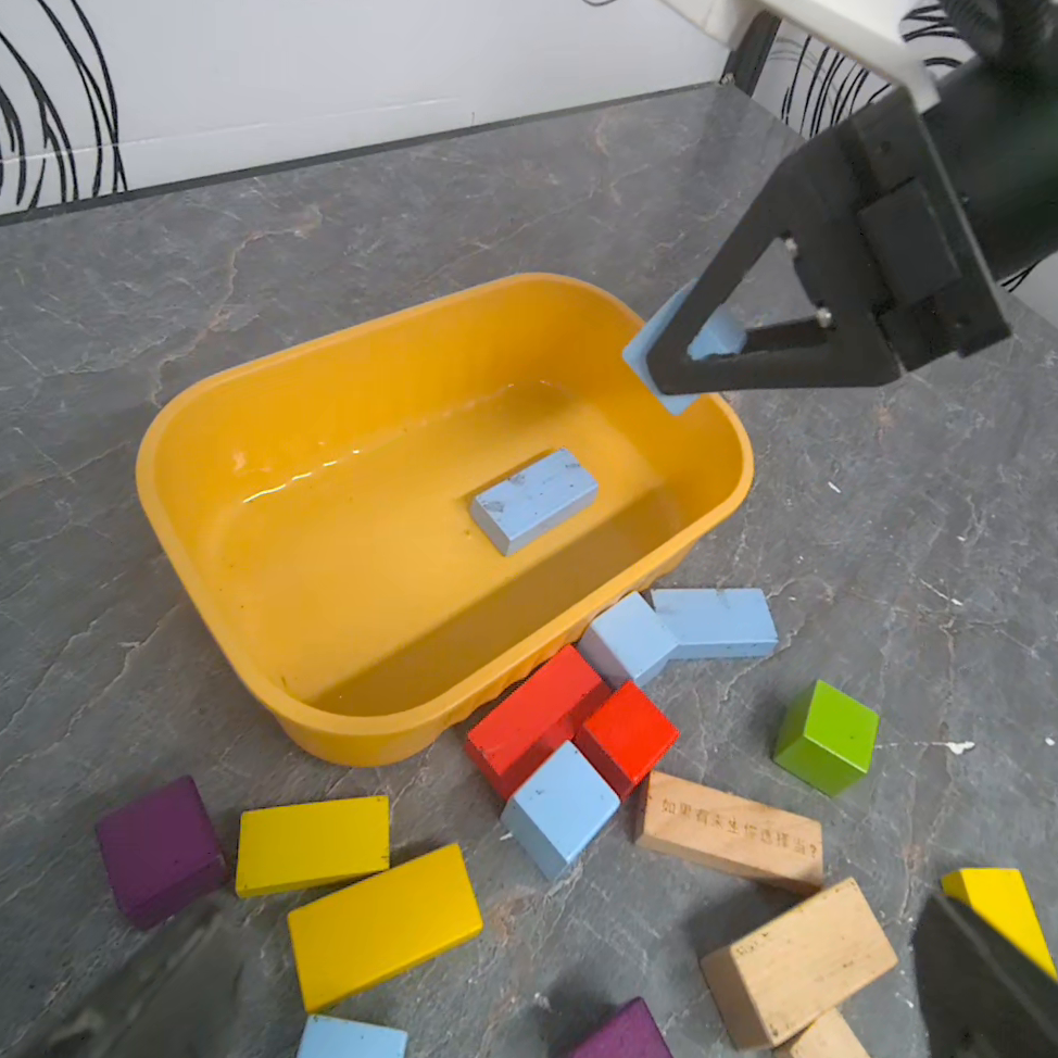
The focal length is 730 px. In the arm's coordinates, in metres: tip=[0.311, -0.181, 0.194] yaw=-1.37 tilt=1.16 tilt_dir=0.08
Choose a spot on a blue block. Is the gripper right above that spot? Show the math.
Blue block: pixel (351, 1057)
Going straight down, the gripper lands at: (429, 1037)
Error right in the picture ≈ -0.024 m
Error up in the picture ≈ -0.006 m
Picture right, in the arm's axes = (cos(yaw), sin(yaw)) = (cos(-1.37), sin(-1.37)) = (0.199, -0.980)
Picture up, in the arm's axes = (-sin(yaw), cos(yaw)) = (0.980, 0.199)
Move = error right × picture right + error up × picture up = -0.024 × (0.199, -0.980) + (-0.006) × (0.980, 0.199) = (-0.011, 0.022) m
Target = tip + move = (0.311, -0.181) + (-0.011, 0.022) = (0.300, -0.159) m
Length of the move = √((-0.011)² + 0.022²) = 0.025 m
Lined up (within 0.02 m)? 0.025 ≥ 0.02, so no
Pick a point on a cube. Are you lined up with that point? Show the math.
Cube: pixel (162, 854)
Going straight down, the gripper lands at: (429, 1037)
Error right in the picture ≈ -0.090 m
Error up in the picture ≈ 0.041 m
Picture right, in the arm's axes = (cos(yaw), sin(yaw)) = (cos(-1.37), sin(-1.37)) = (0.199, -0.980)
Picture up, in the arm's axes = (-sin(yaw), cos(yaw)) = (0.980, 0.199)
Move = error right × picture right + error up × picture up = -0.090 × (0.199, -0.980) + 0.041 × (0.980, 0.199) = (0.022, 0.096) m
Target = tip + move = (0.311, -0.181) + (0.022, 0.096) = (0.333, -0.085) m
Length of the move = √(0.022² + 0.096²) = 0.098 m
Lined up (within 0.02 m)? 0.098 ≥ 0.02, so no
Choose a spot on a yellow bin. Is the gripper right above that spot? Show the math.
Yellow bin: pixel (314, 464)
Going straight down, the gripper lands at: (429, 1037)
Error right in the picture ≈ -0.080 m
Error up in the picture ≈ 0.212 m
Picture right, in the arm's axes = (cos(yaw), sin(yaw)) = (cos(-1.37), sin(-1.37)) = (0.199, -0.980)
Picture up, in the arm's axes = (-sin(yaw), cos(yaw)) = (0.980, 0.199)
Move = error right × picture right + error up × picture up = -0.080 × (0.199, -0.980) + 0.212 × (0.980, 0.199) = (0.192, 0.121) m
Target = tip + move = (0.311, -0.181) + (0.192, 0.121) = (0.503, -0.060) m
Length of the move = √(0.192² + 0.121²) = 0.227 m
Lined up (within 0.02 m)? 0.227 ≥ 0.02, so no
